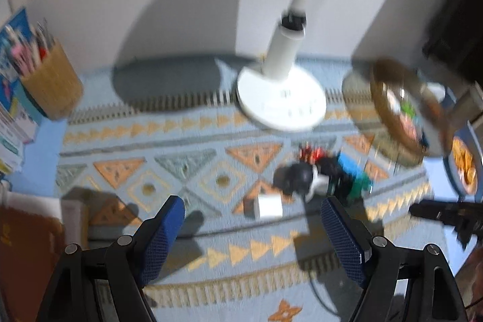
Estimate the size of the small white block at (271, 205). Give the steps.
Physical size: about 3.3 cm
Endpoints: (253, 207), (282, 205)
Size in the image = sqrt((282 - 253)^2 + (207 - 205)^2) = 29 px
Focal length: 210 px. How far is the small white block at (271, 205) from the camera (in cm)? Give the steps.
Depth = focal length * physical size / size in the image = 210 * 3.3 / 29 = 23.9 cm
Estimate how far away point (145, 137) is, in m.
0.274
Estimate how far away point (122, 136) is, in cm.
26.7
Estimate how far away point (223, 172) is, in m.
0.271
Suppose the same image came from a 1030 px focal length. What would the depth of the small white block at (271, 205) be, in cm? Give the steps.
Depth = focal length * physical size / size in the image = 1030 * 3.3 / 29 = 117.2 cm
